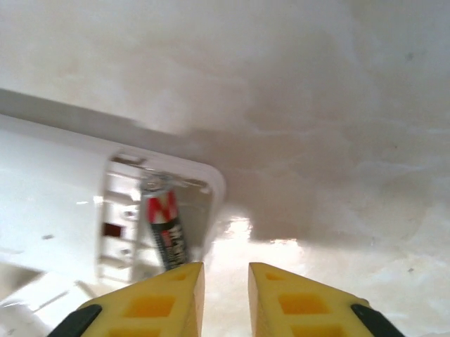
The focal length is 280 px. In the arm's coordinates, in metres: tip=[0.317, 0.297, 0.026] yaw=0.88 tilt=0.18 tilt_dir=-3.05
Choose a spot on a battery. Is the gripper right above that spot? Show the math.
Battery: at (162, 228)
Going straight down, the gripper lands at: (231, 250)
Offset right in the picture: about -0.020 m
Offset up in the picture: about 0.018 m
Picture right, in the arm's axes = (cos(yaw), sin(yaw)) = (cos(0.88), sin(0.88)) = (0.637, 0.771)
Picture up, in the arm's axes = (-sin(yaw), cos(yaw)) = (-0.771, 0.637)
Move = offset right * picture right + offset up * picture up = -0.020 * (0.637, 0.771) + 0.018 * (-0.771, 0.637) = (-0.027, -0.004) m
Target = tip + move = (0.317, 0.297) + (-0.027, -0.004) = (0.290, 0.293) m
Distance to move = sqrt((-0.027)^2 + (-0.004)^2) = 0.027 m
Lined up (within 0.02 m)? 0.027 >= 0.02, so no
